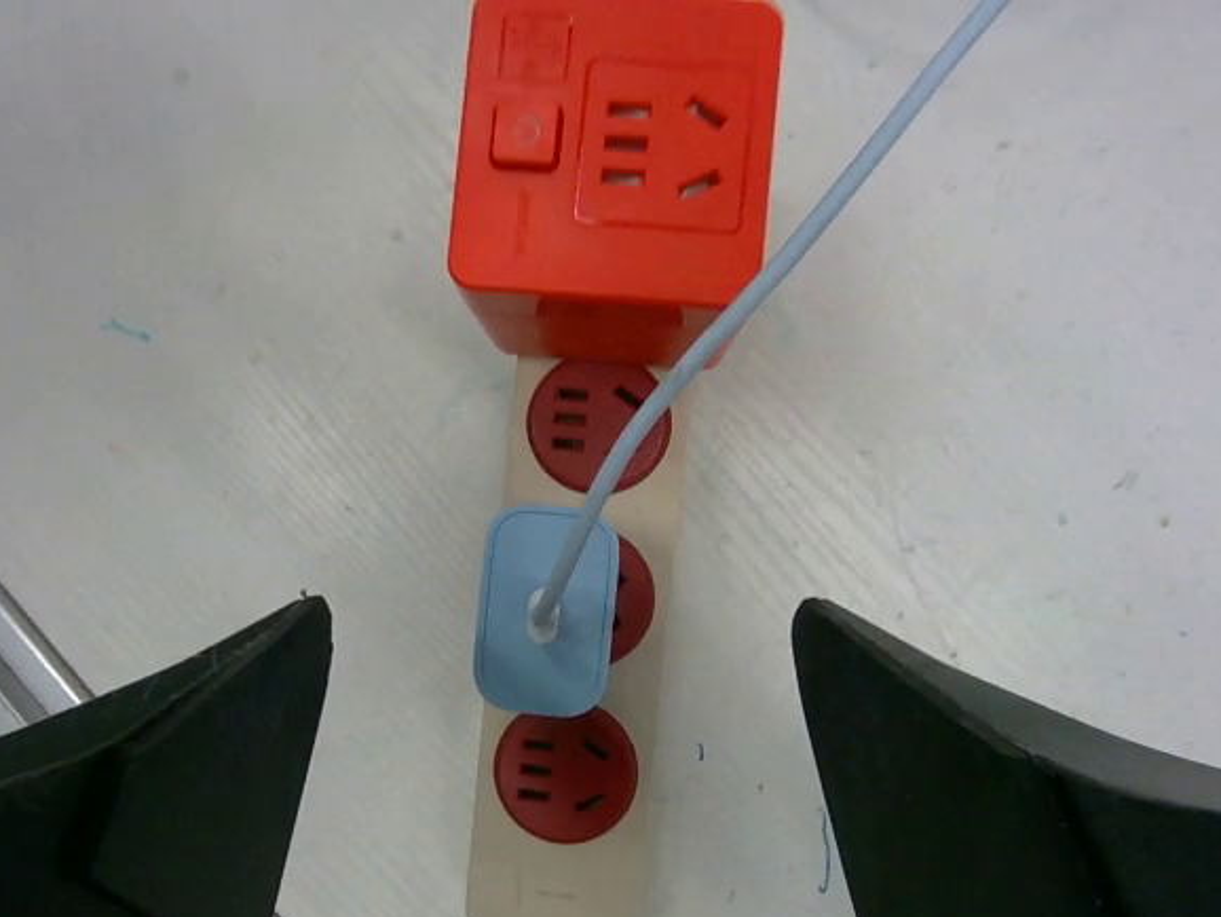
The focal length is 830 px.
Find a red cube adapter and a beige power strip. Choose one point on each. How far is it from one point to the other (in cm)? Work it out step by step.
Red cube adapter: pixel (620, 117), depth ≈ 15.3 cm
Beige power strip: pixel (539, 896), depth ≈ 21.2 cm
Offset across the image ≈ 17.2 cm
Depth offset = 21.2 - 15.3 = 5.9 cm
Total distance = √(offset across the image² + depth offset²) = √(17.2² + 5.9²) = 18.2 cm
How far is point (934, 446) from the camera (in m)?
0.234
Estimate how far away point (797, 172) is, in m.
0.239
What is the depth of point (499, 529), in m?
0.173
